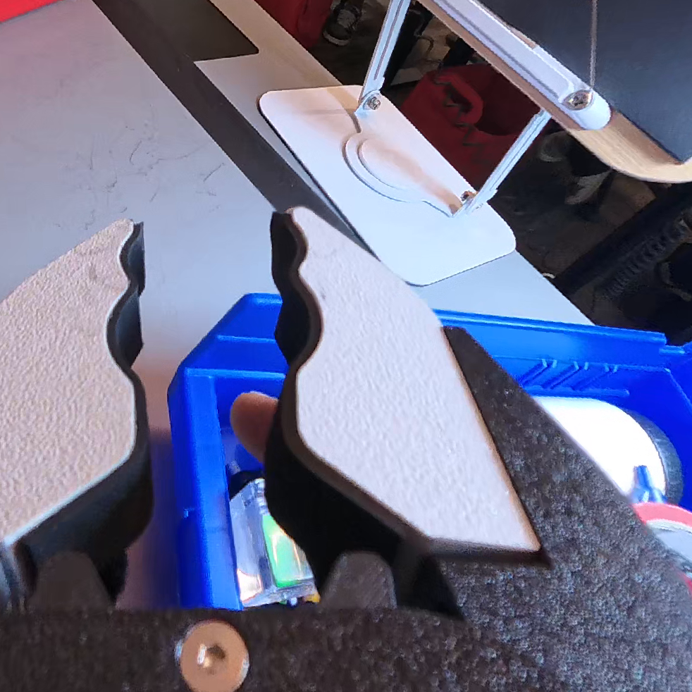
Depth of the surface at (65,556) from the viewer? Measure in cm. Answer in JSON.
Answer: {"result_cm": 5.8}
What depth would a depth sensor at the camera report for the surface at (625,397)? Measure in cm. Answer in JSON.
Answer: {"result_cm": 40.5}
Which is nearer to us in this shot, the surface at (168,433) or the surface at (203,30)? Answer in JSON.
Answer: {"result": "surface at (168,433)"}
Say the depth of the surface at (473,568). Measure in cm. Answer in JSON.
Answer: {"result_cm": 6.9}
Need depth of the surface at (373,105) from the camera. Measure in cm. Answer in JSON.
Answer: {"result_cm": 52.3}
